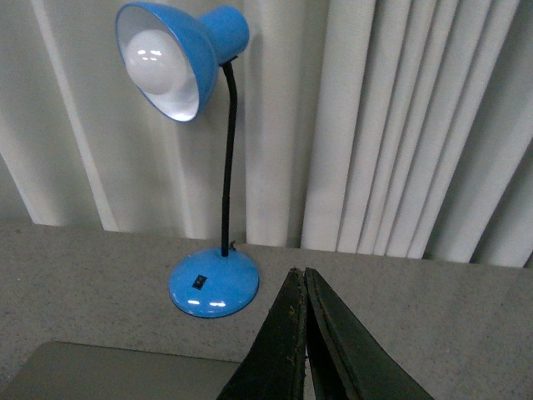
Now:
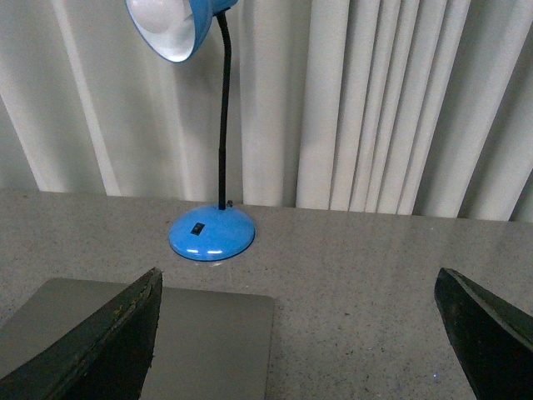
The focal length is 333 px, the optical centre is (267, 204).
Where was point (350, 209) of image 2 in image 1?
[358, 251]
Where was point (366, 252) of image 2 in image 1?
[375, 307]
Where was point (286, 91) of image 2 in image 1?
[294, 134]
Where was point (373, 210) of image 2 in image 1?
[382, 252]
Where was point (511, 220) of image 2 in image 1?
[526, 267]
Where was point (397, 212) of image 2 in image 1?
[407, 256]
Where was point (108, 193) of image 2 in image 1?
[105, 228]
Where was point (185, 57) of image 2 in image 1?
[190, 117]
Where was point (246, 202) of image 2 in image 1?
[249, 242]
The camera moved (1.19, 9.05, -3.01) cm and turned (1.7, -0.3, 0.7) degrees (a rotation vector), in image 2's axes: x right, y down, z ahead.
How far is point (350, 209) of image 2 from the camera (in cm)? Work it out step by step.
In image 1: (358, 251)
Lens distortion: small
With the camera's turn undone = (358, 251) rotated by (-1.7, 0.3, -0.7) degrees = (361, 260)
Parallax in y = 260 − 209 = 51 px
Pixels from centre = 260 − 204 = 56 px
Depth = (focal length × move down − pixels from centre × move ahead) / parallax = (333 × 9.05 − 56 × (-3.01)) / 51 = (3013.65 − (-168.56)) / 51 = 3182.21 / 51 = 62.4 cm
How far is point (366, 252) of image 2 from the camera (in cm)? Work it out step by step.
In image 1: (375, 307)
Lens distortion: small
With the camera's turn undone = (375, 307) rotated by (-1.7, 0.3, -0.7) degrees = (379, 317)
Parallax in y = 317 − 252 = 65 px
Pixels from centre = 317 − 204 = 113 px
Depth = (focal length × move down − pixels from centre × move ahead) / parallax = (333 × 9.05 − 113 × (-3.01)) / 65 = (3013.65 − (-340.13)) / 65 = 3353.78 / 65 = 51.6 cm
